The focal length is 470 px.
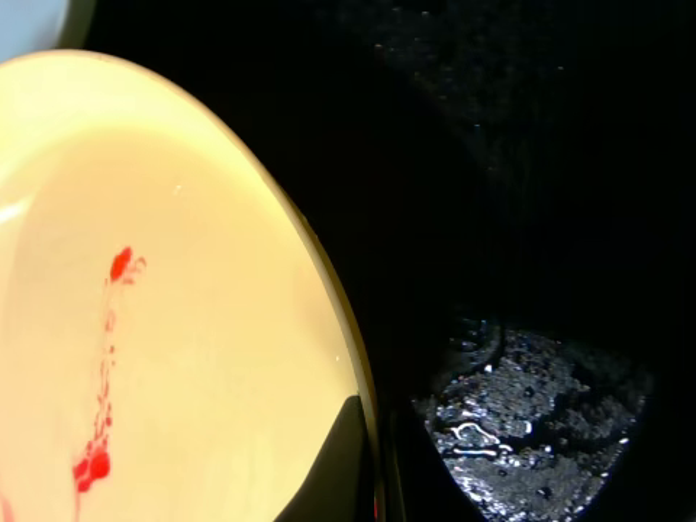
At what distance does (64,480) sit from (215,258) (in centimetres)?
9.6

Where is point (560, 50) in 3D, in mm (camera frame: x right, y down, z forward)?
(46, -46, 99)

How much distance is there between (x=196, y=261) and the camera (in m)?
0.127

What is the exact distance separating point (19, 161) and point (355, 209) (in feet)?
0.360

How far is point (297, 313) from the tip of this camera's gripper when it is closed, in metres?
0.033

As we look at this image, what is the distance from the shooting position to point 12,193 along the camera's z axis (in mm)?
154

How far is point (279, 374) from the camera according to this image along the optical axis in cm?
11.8

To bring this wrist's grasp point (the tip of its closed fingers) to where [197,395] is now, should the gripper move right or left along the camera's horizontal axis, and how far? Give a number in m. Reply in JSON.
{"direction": "left", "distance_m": 0.044}

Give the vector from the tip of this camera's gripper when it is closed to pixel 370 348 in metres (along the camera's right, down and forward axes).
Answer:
(0.003, -0.010, 0.038)

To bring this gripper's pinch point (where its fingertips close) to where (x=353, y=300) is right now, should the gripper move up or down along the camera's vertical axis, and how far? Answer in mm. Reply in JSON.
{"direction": "up", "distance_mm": 23}

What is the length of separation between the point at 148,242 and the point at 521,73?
0.106 m

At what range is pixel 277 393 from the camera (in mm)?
119

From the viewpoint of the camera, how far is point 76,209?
0.472 ft

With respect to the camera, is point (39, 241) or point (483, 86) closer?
point (483, 86)

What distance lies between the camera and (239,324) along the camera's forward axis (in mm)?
123

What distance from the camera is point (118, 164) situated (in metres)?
0.135

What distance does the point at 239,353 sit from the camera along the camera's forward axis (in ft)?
0.404

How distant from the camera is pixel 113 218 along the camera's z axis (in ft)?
0.452

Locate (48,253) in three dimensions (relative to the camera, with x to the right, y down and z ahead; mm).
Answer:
(-93, -3, 149)

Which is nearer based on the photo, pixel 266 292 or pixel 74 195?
pixel 266 292

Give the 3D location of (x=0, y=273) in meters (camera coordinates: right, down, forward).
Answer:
(-0.114, 0.004, 0.157)

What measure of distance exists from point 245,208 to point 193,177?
1.9 centimetres

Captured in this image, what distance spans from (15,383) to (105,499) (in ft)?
0.164

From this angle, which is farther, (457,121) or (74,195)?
(74,195)
